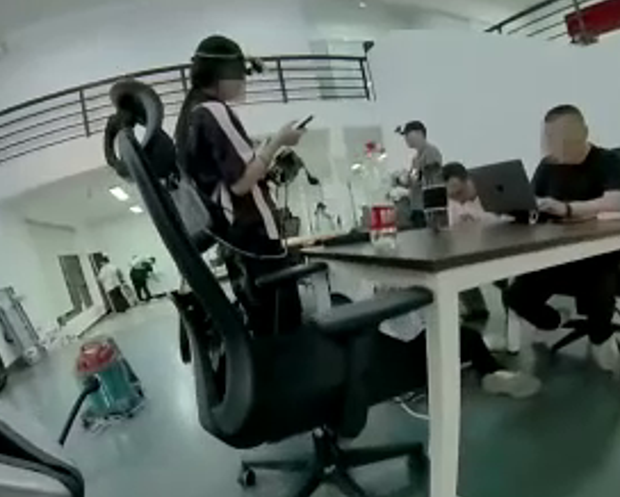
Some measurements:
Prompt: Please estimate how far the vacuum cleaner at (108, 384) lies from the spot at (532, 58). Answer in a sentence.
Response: The segment joining the vacuum cleaner at (108, 384) and the spot at (532, 58) has a length of 4780mm.

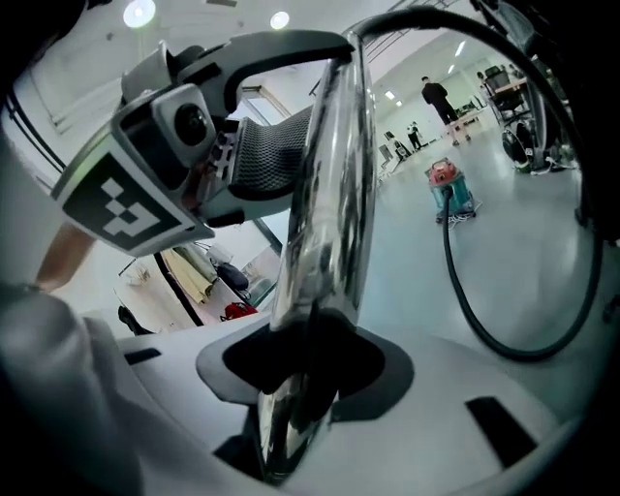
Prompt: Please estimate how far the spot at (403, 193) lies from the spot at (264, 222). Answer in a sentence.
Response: The segment joining the spot at (403, 193) and the spot at (264, 222) has a length of 2517mm.

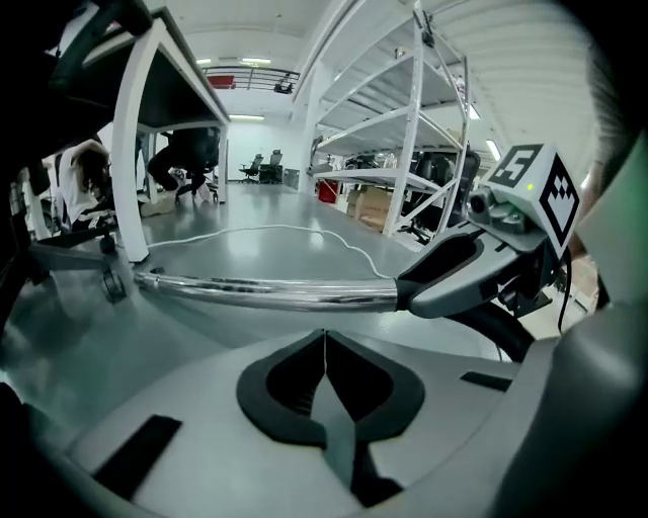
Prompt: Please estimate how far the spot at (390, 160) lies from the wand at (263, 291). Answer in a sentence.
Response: The segment joining the spot at (390, 160) and the wand at (263, 291) has a length of 1309mm.

